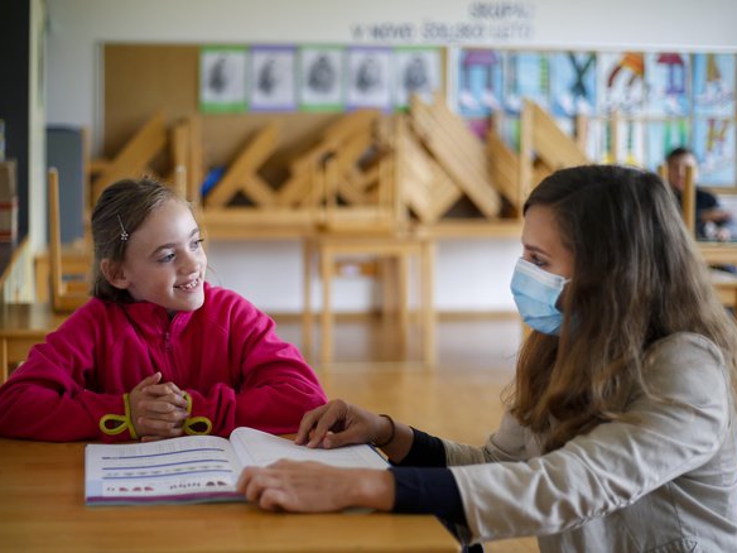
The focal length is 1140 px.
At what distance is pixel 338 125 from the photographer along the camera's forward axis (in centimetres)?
743

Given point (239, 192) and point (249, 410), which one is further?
point (239, 192)

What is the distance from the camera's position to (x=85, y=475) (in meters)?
1.25

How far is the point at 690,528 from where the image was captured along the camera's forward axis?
4.36 feet

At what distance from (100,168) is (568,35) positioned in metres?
3.19

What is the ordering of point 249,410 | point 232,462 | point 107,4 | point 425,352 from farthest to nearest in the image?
point 107,4 → point 425,352 → point 249,410 → point 232,462

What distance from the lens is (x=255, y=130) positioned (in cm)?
746

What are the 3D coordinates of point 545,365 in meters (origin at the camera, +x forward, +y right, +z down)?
(1.49, 0.23, 0.12)

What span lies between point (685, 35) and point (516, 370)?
6669mm

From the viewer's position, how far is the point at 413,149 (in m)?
7.44

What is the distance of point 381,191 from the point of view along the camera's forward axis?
6.94 metres

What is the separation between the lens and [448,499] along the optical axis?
1.13 metres

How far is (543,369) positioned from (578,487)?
1.07 feet

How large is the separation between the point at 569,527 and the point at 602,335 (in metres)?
0.23

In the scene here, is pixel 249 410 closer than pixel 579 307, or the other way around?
pixel 579 307

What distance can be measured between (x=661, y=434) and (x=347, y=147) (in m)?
6.21

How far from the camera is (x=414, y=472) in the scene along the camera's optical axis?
44.7 inches

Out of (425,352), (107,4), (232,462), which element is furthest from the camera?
(107,4)

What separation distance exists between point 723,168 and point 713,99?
471 millimetres

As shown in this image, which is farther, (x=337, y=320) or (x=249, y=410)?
(x=337, y=320)

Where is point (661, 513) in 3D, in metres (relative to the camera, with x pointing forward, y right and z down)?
(1.33, 0.34, 0.28)

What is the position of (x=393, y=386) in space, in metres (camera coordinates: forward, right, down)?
(5.26, 0.11, 0.51)

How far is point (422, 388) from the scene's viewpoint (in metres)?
5.25
